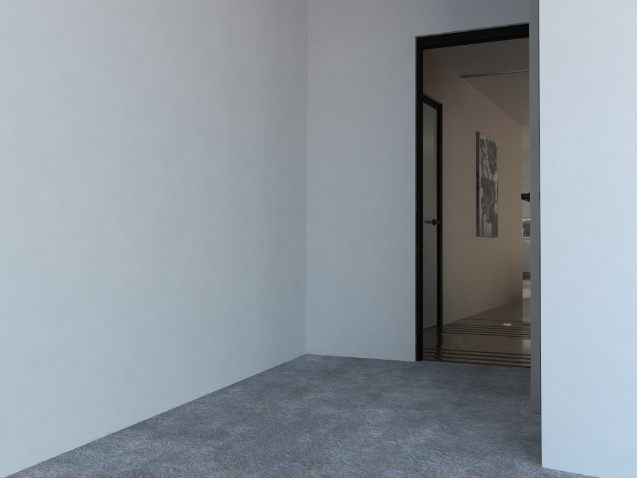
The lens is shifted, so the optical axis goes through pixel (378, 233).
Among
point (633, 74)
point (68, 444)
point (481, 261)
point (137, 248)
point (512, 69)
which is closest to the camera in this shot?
point (633, 74)

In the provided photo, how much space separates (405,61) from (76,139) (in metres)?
2.17

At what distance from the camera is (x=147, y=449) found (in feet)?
6.41

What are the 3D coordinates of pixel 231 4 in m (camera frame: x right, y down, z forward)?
(-0.78, -1.22, 2.91)

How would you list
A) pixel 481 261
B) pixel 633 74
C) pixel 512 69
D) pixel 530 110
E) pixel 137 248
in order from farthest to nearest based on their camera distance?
pixel 481 261, pixel 512 69, pixel 530 110, pixel 137 248, pixel 633 74

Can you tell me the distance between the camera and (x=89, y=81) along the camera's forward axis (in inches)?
80.2

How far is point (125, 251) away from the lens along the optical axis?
2.20 meters

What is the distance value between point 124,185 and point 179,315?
66 centimetres

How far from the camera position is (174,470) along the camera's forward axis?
5.81 ft

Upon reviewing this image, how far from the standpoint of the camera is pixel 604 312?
1.73m

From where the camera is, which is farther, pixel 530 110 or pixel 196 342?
pixel 196 342

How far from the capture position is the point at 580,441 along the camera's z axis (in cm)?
176

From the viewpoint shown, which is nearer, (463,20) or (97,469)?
(97,469)

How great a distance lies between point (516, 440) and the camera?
2.06 meters

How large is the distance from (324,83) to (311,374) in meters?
1.94

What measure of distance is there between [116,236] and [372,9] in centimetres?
233

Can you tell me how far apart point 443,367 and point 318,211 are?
4.33 ft

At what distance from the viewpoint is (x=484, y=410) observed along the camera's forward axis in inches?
96.1

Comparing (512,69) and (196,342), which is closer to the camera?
(196,342)

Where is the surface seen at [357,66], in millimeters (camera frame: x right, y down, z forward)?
(-141, -1119, 3662)

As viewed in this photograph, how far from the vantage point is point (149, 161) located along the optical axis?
7.64 feet

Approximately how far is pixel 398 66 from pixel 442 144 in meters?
1.70

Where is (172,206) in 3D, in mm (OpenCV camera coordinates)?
(-927, -123, 2463)
